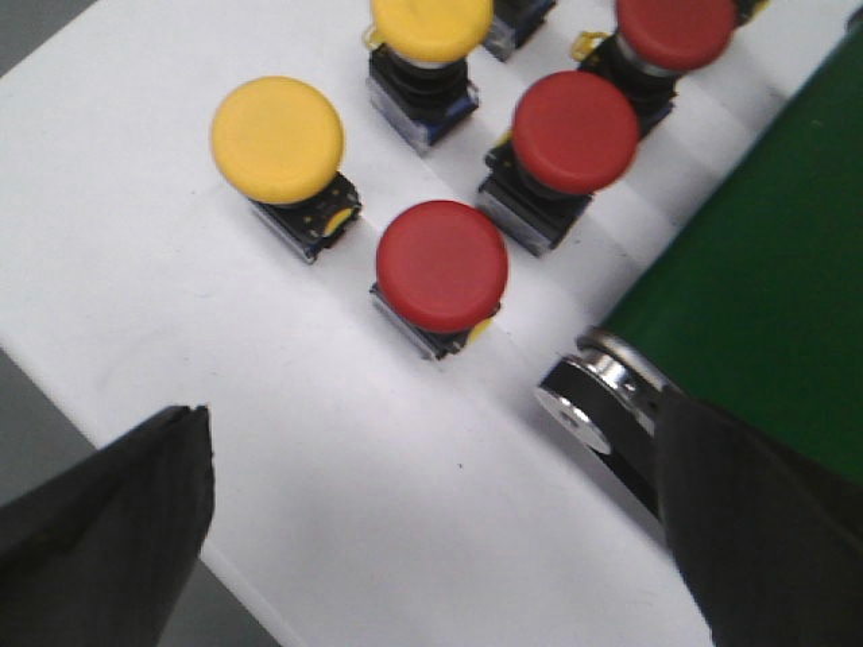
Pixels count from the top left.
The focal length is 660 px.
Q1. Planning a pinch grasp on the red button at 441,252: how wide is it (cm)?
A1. About 3.7 centimetres, judging by the image.

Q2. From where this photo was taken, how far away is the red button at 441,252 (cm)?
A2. It's roughly 18.6 centimetres from the lens.

